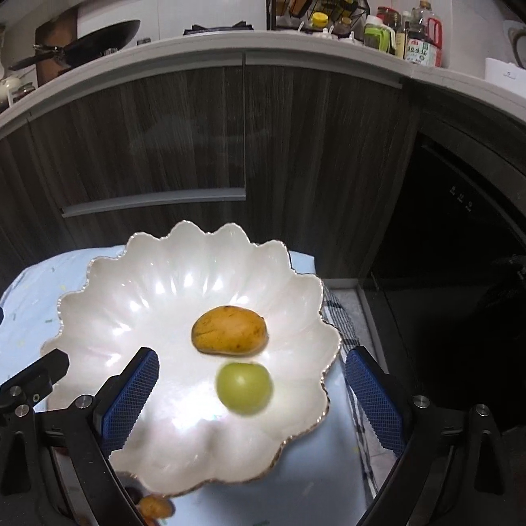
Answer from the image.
(1) The brown oval fruit at x=228, y=329 stays where it is. Does the white scalloped bowl at x=145, y=296 need to be moved left or right to reach it?
(A) left (B) right
Solution: B
(2) I need to know whether the brown oval fruit at x=228, y=329 is narrow enough for fingers that open to 3.1 centimetres. Is it?
(A) No (B) Yes
Solution: A
